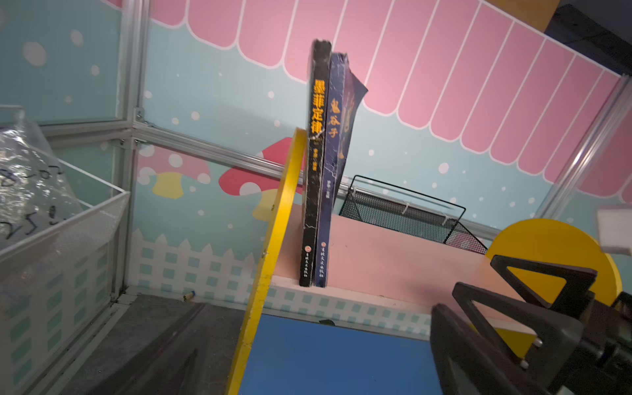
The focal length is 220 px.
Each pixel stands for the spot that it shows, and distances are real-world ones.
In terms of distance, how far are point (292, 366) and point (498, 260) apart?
15.32 inches

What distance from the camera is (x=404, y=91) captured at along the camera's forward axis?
0.58m

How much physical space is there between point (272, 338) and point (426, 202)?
542mm

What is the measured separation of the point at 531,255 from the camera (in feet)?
1.42

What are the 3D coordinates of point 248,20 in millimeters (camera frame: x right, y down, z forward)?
(-159, -351, 486)

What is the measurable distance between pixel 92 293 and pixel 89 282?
1.66 inches

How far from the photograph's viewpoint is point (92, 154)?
0.43 metres

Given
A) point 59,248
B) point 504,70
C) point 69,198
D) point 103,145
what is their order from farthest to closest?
point 504,70 → point 103,145 → point 69,198 → point 59,248

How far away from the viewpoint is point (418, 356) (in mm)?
537

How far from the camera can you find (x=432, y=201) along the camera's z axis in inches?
26.68

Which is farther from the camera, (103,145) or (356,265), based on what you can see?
(103,145)

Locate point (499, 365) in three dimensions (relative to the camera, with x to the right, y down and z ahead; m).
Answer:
(0.050, 0.046, 0.062)

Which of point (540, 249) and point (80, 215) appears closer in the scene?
point (80, 215)

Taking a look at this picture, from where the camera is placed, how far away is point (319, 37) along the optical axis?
0.52 metres

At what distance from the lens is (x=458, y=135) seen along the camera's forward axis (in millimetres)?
635

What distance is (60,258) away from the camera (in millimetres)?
240

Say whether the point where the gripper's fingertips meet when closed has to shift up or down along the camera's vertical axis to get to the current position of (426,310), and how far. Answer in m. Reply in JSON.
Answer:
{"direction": "down", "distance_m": 0.087}

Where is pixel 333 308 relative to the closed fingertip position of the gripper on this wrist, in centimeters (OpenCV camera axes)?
(4.7, 32.7, 66.4)

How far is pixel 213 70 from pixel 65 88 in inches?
9.72

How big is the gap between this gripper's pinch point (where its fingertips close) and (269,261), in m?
0.14

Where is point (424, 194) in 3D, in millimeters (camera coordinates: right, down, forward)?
(288, 8, 612)

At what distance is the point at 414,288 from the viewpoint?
0.30 m

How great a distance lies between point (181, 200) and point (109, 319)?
30.7 centimetres

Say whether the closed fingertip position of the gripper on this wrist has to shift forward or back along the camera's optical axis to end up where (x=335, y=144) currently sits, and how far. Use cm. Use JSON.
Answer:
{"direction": "forward", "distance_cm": 10.1}

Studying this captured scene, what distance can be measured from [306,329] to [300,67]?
1.878 feet

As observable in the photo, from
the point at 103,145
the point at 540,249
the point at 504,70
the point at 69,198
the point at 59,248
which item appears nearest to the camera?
the point at 59,248

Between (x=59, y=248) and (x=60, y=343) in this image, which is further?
(x=60, y=343)
